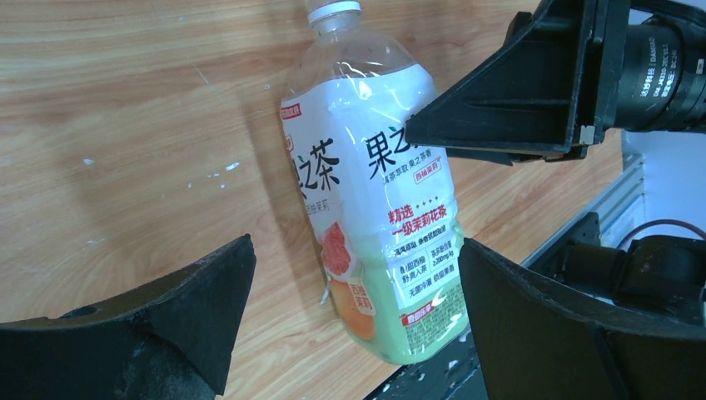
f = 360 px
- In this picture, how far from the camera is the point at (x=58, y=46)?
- 0.164 m
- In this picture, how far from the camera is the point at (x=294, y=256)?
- 0.244 m
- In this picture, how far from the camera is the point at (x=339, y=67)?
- 0.182 m
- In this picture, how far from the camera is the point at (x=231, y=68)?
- 0.210 m
